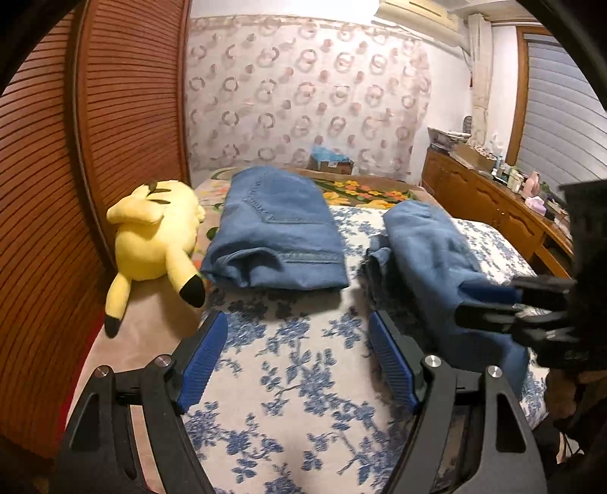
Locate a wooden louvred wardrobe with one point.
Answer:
[95, 151]

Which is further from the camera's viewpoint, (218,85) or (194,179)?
(194,179)

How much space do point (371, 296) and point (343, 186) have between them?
44.00 inches

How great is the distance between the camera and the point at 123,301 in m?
0.442

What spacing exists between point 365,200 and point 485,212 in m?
0.999

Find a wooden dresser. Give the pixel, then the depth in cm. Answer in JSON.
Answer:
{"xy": [489, 193], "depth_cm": 119.9}

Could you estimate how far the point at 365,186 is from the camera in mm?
1327

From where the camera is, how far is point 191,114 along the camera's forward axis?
167.1cm

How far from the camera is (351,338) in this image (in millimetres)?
227

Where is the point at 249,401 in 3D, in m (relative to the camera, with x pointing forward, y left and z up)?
(0.169, 0.041, -0.124)

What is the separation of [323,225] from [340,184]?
1.086 m

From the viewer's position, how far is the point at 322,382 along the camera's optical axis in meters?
0.189

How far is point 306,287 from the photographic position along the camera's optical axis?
0.232 m

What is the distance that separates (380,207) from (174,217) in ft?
3.069

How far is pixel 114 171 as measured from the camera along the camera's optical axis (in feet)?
1.751

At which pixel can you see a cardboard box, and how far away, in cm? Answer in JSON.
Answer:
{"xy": [330, 166], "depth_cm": 177.1}

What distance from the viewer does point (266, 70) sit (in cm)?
149.0

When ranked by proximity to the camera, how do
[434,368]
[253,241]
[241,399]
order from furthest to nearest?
1. [253,241]
2. [241,399]
3. [434,368]

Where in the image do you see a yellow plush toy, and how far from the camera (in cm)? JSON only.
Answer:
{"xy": [155, 236], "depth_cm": 46.1}

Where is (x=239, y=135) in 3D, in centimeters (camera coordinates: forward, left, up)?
(181.2, 49.8, 104.9)

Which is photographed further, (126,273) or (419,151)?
(419,151)
